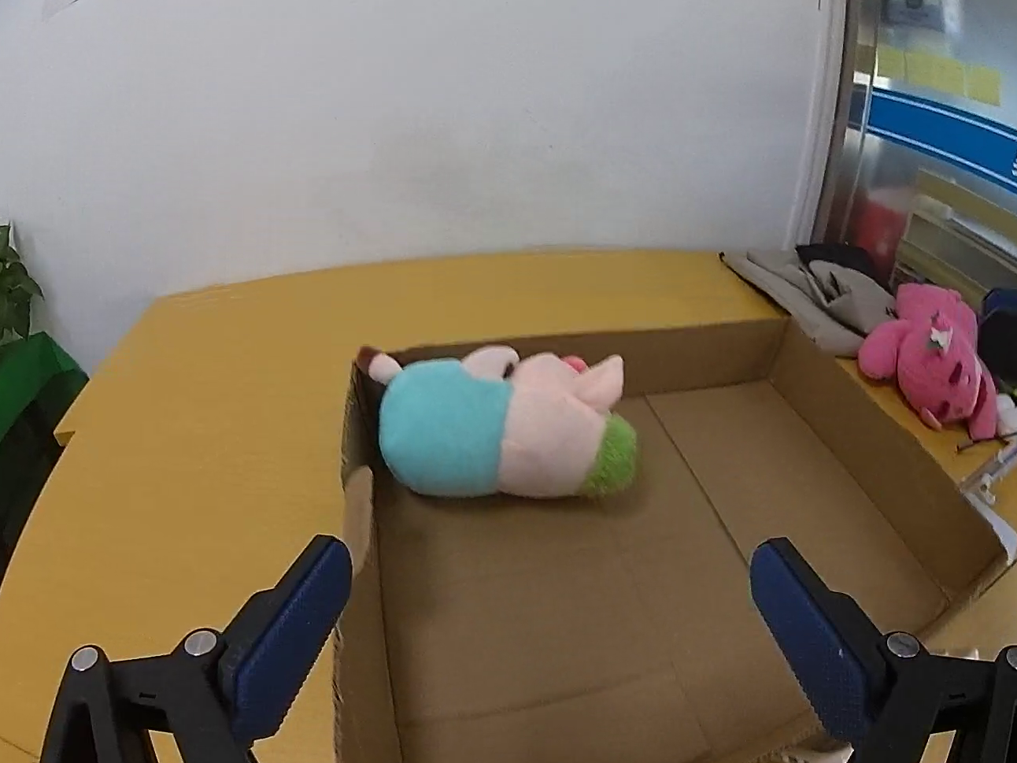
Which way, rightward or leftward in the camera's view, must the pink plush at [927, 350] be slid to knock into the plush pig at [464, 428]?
Leftward.
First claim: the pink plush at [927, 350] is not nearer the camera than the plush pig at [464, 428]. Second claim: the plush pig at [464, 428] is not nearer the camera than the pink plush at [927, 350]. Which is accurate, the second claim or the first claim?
The first claim.
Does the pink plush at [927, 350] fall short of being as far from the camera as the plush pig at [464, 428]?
No.
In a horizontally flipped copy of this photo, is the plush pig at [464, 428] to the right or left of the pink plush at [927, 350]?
Right.
